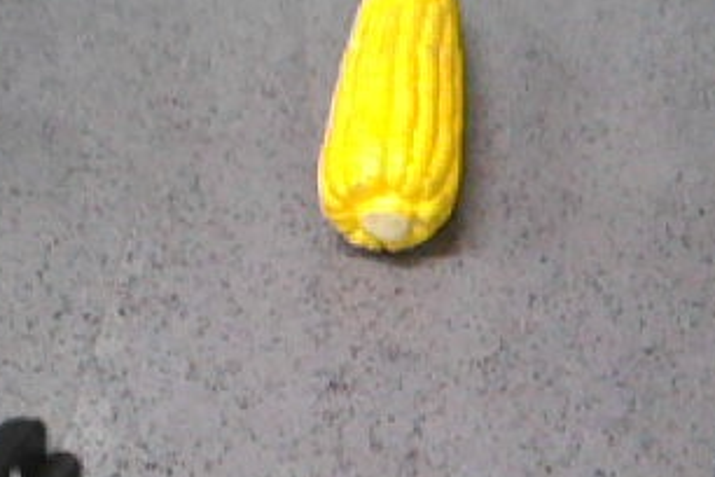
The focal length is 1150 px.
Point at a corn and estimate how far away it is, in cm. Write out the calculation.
Location: (398, 101)
Opposite edges: (333, 98), (466, 104)
Span in pixels = sqrt((466 - 333)^2 + (104 - 98)^2) = 133 px
Actual span ≈ 5.1 cm
Distance = focal length * actual span / span in pixels = 1150 * 5.1 / 133 = 44.1 cm
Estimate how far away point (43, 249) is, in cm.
42.6
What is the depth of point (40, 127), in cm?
48.1
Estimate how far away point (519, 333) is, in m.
0.392
